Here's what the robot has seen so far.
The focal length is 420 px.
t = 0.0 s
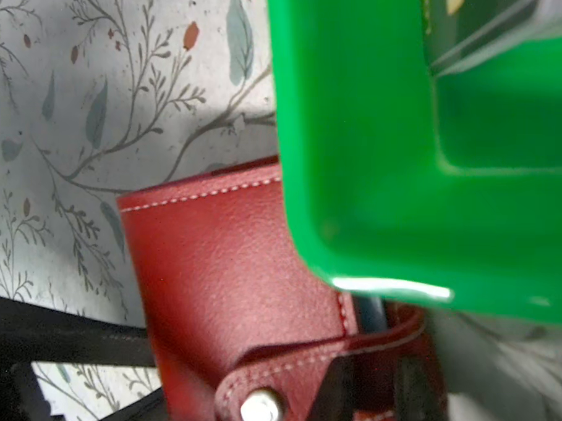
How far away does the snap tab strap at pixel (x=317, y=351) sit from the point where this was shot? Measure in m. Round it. Looking through the camera, the snap tab strap at pixel (x=317, y=351) is about 0.10 m away.
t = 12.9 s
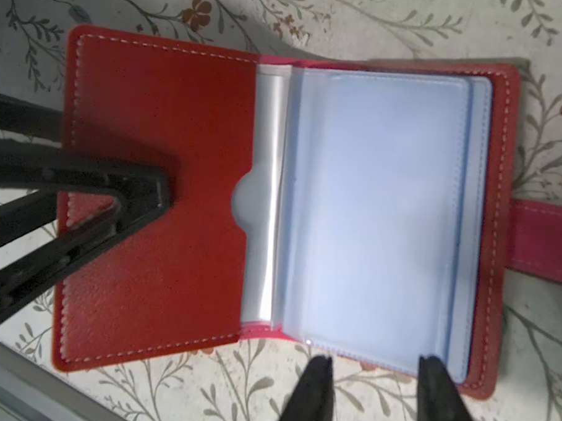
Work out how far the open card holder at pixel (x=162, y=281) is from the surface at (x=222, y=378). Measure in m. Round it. A straight line from the open card holder at pixel (x=162, y=281) to the surface at (x=222, y=378) would be 0.06 m long.
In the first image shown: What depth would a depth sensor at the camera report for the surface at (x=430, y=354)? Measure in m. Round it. The image puts the surface at (x=430, y=354) at a depth of 0.10 m.
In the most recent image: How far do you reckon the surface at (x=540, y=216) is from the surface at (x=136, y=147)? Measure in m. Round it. The distance separating the surface at (x=540, y=216) and the surface at (x=136, y=147) is roughly 0.13 m.
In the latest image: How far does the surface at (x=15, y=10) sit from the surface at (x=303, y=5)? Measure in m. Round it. The 3D distance between the surface at (x=303, y=5) and the surface at (x=15, y=10) comes to 0.18 m.
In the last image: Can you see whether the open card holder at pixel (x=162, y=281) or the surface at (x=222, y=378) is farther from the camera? Of the open card holder at pixel (x=162, y=281) and the surface at (x=222, y=378), the camera is farther from the surface at (x=222, y=378).
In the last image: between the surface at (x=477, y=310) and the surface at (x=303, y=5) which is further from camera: Of the surface at (x=477, y=310) and the surface at (x=303, y=5), the camera is farther from the surface at (x=303, y=5).
